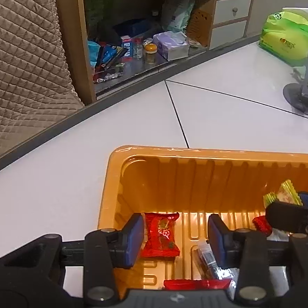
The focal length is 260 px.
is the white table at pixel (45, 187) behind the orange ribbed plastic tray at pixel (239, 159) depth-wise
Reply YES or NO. YES.
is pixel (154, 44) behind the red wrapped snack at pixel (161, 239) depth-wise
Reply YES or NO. YES.
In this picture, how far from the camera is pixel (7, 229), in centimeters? About 23.8 cm.
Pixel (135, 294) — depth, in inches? About 2.4 in.
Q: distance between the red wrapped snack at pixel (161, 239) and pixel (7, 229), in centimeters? About 16.6 cm.
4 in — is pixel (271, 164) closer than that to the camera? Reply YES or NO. NO.
